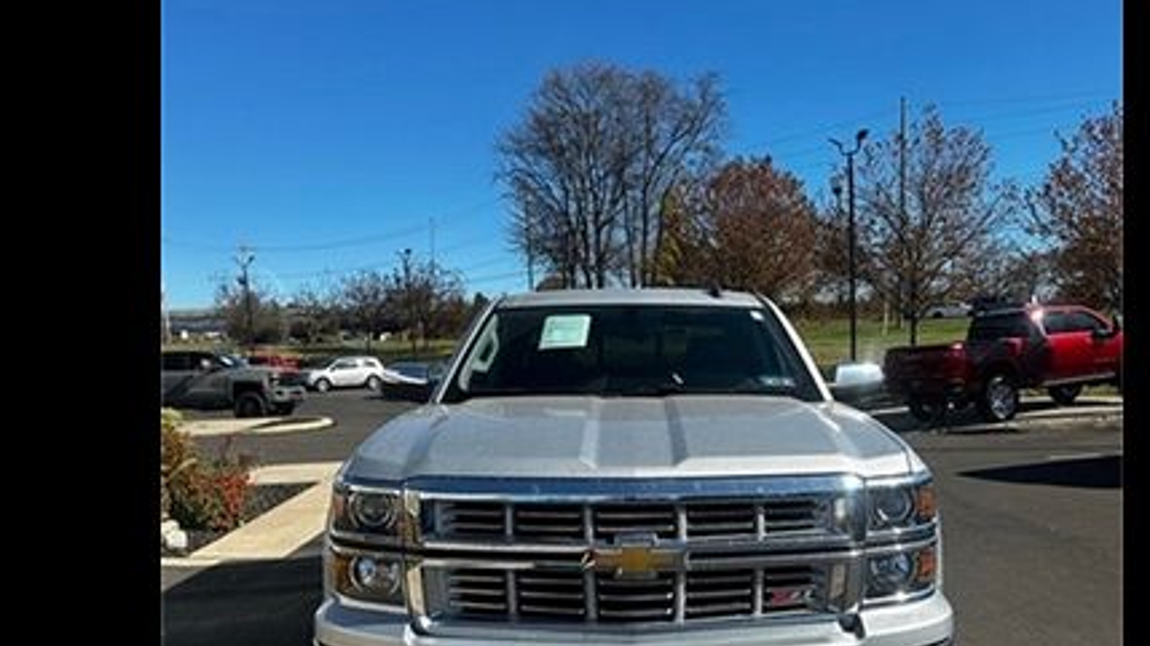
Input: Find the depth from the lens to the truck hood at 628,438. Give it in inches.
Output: 161.6
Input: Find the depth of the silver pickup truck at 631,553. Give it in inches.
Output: 145.8
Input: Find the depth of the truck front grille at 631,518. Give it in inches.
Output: 146.8
